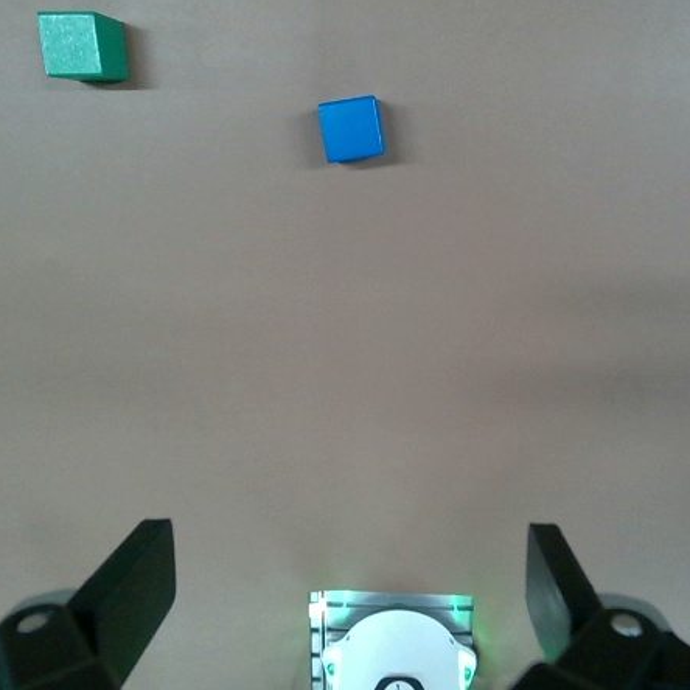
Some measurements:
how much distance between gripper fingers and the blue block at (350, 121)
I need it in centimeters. My estimate: 40.6 cm.
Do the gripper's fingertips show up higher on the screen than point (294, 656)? Yes.
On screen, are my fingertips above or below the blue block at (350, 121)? The fingertips appear below the blue block at (350, 121) in the image.
